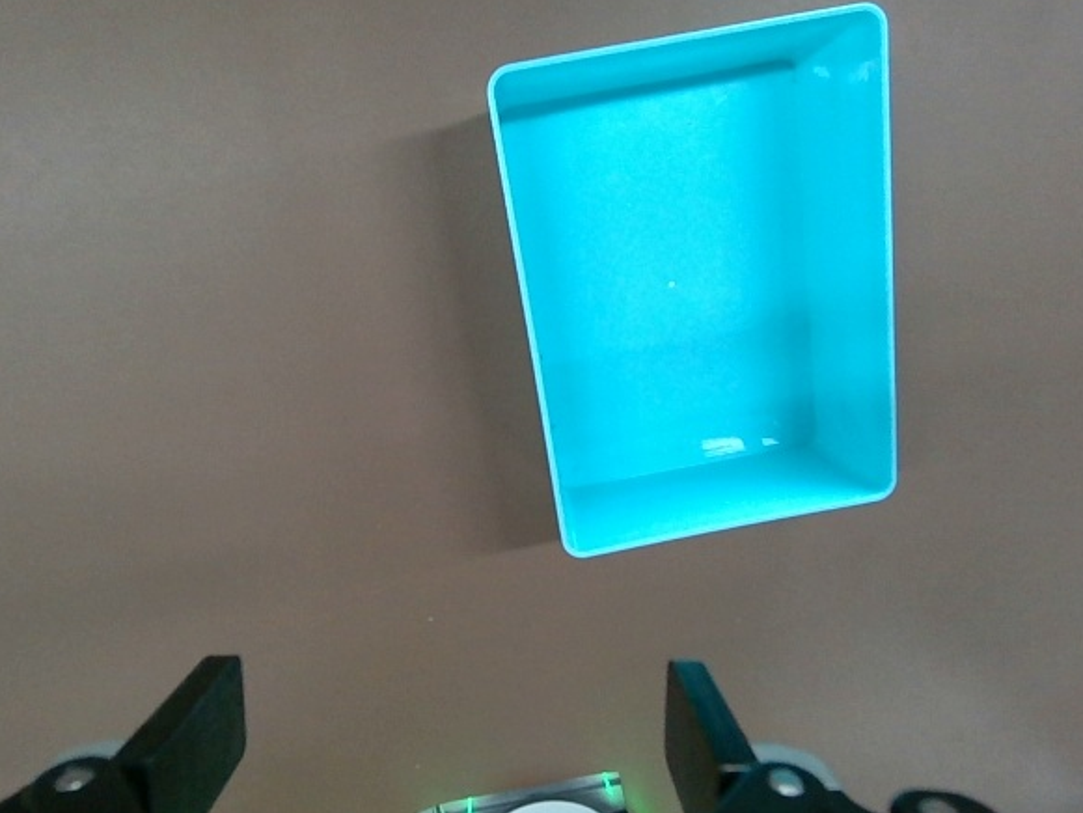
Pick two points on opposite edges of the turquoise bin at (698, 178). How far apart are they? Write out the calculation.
Actual size: about 25.4 cm
Edge pixels: (525, 313), (889, 252)
Apparent size = sqrt((889 - 525)^2 + (313 - 252)^2) = 369 px
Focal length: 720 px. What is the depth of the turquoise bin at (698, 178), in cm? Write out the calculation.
Distance from the camera = focal length * actual size / apparent size = 720 * 25.4 / 369 = 49.6 cm
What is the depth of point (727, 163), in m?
0.535
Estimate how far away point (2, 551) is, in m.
0.577
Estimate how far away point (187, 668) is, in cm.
61.3
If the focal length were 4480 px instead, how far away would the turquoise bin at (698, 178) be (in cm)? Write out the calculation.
Distance from the camera = focal length * actual size / apparent size = 4480 * 25.4 / 369 = 308.4 cm
